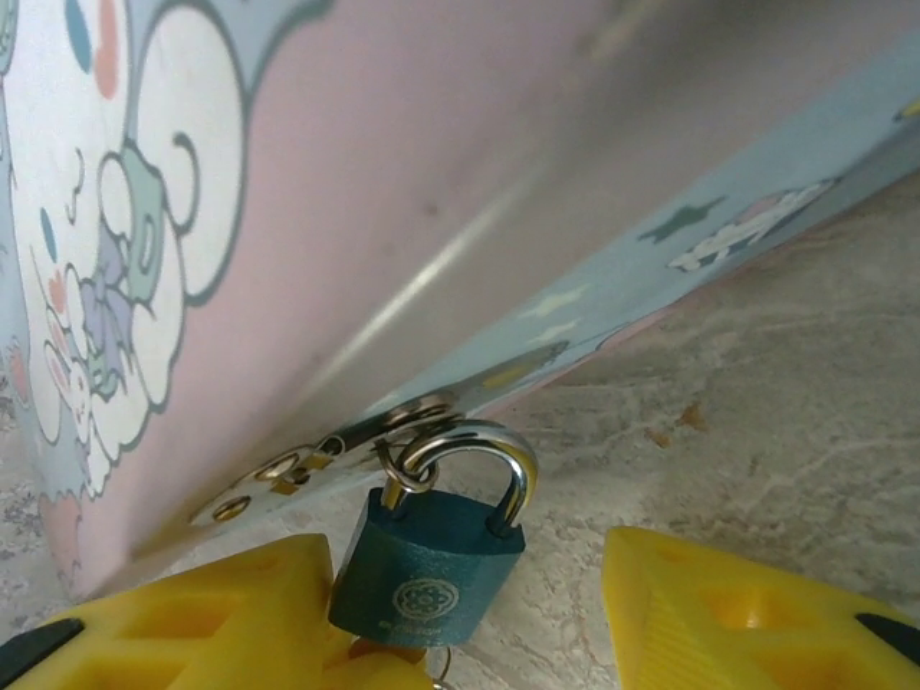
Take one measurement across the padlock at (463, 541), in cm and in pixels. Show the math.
Physical size ≈ 2.6 cm
Edges: (363, 509), (518, 559)
Size in pixels = √((518 − 363)² + (559 − 509)²) = 163 px
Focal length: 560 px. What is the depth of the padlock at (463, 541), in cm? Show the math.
Distance from the camera = focal length × physical size ÷ size in pixels = 560 × 2.6 ÷ 163 = 8.9 cm
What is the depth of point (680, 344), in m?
0.093
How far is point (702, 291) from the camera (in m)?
0.089
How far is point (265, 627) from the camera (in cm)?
6.6
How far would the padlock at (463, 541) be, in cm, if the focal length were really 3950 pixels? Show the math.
Distance from the camera = focal length × physical size ÷ size in pixels = 3950 × 2.6 ÷ 163 = 63.0 cm
